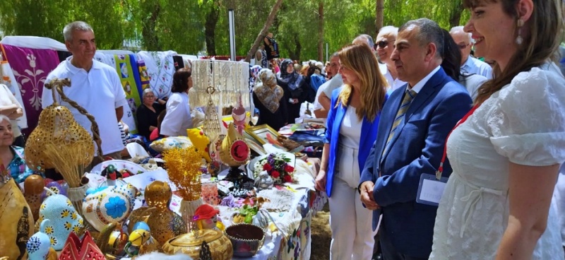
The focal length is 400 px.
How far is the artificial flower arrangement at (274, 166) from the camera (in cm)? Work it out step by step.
Opposite edges: (254, 168), (294, 168)
Real span: about 27.8 cm
Span in the image = 294 - 254 = 40 px
Depth = focal length * real span / span in the image = 400 * 27.8 / 40 = 278.0 cm
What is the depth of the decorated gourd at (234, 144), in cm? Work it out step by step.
Opposite edges: (232, 122), (232, 166)
Real span: about 29.8 cm
Span in the image = 166 - 122 = 44 px
Depth = focal length * real span / span in the image = 400 * 29.8 / 44 = 270.9 cm
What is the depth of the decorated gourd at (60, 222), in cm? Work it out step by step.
Opposite edges: (47, 196), (78, 234)
Real span: about 17.4 cm
Span in the image = sqrt((78 - 47)^2 + (234 - 196)^2) = 49 px
Depth = focal length * real span / span in the image = 400 * 17.4 / 49 = 142.0 cm
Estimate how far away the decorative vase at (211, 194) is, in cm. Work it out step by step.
Opposite edges: (212, 181), (212, 205)
Real span: about 13.0 cm
Span in the image = 205 - 181 = 24 px
Depth = focal length * real span / span in the image = 400 * 13.0 / 24 = 216.7 cm
